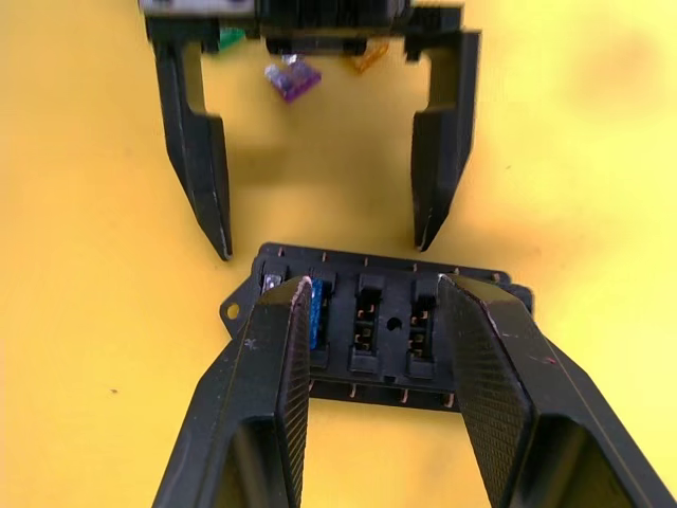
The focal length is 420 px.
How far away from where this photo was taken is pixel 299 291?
8.5cm

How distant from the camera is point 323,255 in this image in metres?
0.139

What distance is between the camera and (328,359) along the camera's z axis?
13.0 cm

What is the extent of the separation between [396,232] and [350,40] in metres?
0.070

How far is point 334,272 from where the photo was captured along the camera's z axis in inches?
5.36

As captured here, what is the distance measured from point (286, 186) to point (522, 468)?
12.7cm

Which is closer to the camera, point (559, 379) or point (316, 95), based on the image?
point (559, 379)

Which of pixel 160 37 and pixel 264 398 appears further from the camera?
pixel 160 37

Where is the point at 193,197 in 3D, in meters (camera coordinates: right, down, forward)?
(-0.046, -0.018, 0.136)

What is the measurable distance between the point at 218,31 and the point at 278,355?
10.3cm

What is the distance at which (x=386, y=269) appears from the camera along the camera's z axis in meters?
0.141

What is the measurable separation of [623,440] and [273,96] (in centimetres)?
16.2

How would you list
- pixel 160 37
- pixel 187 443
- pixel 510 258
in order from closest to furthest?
1. pixel 187 443
2. pixel 160 37
3. pixel 510 258

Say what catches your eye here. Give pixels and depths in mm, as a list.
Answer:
- loose purple fuse [293,79]: 173 mm

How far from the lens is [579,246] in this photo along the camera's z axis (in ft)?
0.544

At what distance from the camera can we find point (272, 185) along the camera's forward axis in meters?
0.164

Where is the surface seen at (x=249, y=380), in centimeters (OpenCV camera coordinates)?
(-1.3, 1.9, 6.3)

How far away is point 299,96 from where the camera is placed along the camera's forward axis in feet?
0.572
